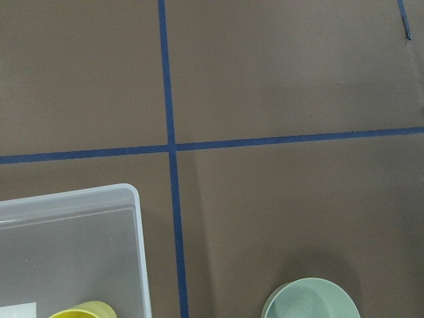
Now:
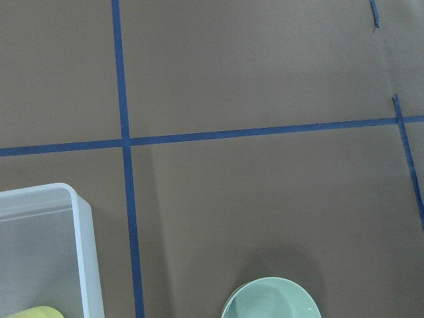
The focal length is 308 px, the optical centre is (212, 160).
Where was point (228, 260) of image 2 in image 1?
[267, 262]
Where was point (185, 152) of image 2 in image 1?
[226, 157]
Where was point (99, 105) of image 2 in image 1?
[147, 112]
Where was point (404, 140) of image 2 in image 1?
out of view
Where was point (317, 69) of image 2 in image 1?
[351, 80]
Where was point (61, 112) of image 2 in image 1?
[113, 119]
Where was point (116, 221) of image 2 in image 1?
[163, 222]
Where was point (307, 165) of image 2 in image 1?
[342, 172]
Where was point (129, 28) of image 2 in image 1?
[174, 41]
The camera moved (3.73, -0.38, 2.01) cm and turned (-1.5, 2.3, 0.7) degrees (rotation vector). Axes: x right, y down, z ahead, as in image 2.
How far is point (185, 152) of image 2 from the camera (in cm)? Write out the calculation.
In image 1: (226, 157)
Lens distortion: small
Without the rotation = (226, 157) rotated by (1.5, -2.3, -0.7) degrees = (214, 149)
Shift in x = 214 − 185 = 29 px
Pixels from centre = 214 − 212 = 2 px
Depth = (focal length × move right − pixels from centre × move ahead) ÷ shift = (308 × 3.73 − 2 × 2.01) ÷ 29 = (1148.84 − 4.02) ÷ 29 = 1144.82 ÷ 29 = 39.5 cm
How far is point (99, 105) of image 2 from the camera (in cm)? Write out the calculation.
In image 1: (147, 112)
Lens distortion: small
Without the rotation = (147, 112) rotated by (1.5, -2.3, -0.7) degrees = (133, 104)
Shift in x = 133 − 99 = 34 px
Pixels from centre = 133 − 212 = -79 px
Depth = (focal length × move right − pixels from centre × move ahead) ÷ shift = (308 × 3.73 − (-79) × 2.01) ÷ 34 = (1148.84 − (-158.79)) ÷ 34 = 1307.63 ÷ 34 = 38.5 cm
